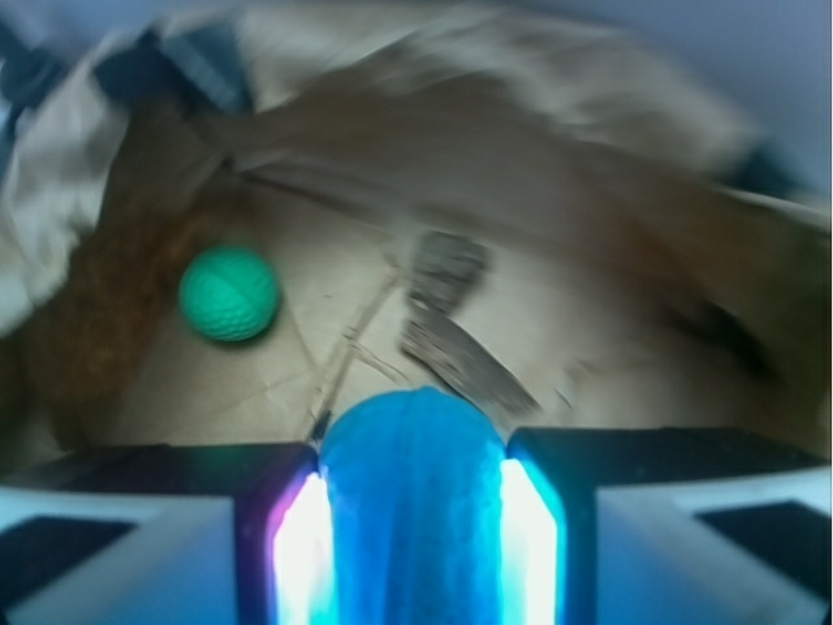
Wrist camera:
Q1. Find the true width of the green ball. Use centimeters. Leave out the unit.
A1. 4.1

Q2. What distance separates the green ball from the camera? Use centimeters. Leave out the unit.
A2. 16.8

